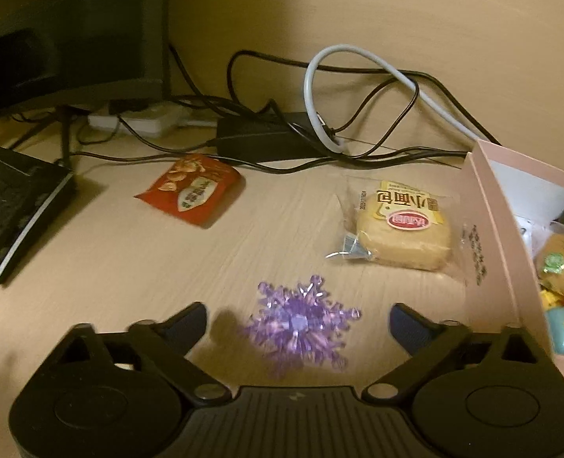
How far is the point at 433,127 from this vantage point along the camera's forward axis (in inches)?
10.85

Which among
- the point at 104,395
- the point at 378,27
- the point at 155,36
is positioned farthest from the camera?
the point at 378,27

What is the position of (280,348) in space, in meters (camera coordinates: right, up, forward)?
(-0.001, -0.066, 0.154)

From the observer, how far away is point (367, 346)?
0.152 m

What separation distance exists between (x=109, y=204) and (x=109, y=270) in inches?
3.50

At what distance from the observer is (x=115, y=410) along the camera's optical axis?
1.73 inches

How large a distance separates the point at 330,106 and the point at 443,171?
0.146 meters

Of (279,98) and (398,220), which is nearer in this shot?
(398,220)

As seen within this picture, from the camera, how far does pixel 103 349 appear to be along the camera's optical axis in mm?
65

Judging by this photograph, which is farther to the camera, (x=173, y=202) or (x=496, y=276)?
(x=173, y=202)

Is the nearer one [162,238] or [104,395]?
[104,395]

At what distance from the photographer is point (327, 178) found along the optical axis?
0.271 m

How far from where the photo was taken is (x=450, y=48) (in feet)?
0.696

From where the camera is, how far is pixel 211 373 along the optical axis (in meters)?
0.143

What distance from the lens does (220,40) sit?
0.984ft

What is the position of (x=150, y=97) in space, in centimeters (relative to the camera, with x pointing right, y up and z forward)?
(-10.8, 10.8, 20.6)

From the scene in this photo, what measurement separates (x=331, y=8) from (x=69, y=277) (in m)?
0.345

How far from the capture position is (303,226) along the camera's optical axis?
225 millimetres

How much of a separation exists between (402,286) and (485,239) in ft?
0.213

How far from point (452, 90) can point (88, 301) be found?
373 millimetres

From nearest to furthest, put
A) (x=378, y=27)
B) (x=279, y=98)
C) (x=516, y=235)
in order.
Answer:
(x=516, y=235)
(x=378, y=27)
(x=279, y=98)

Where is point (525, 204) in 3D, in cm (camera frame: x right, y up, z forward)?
(23.0, 2.6, 20.7)

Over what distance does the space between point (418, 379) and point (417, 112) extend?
11.46 inches
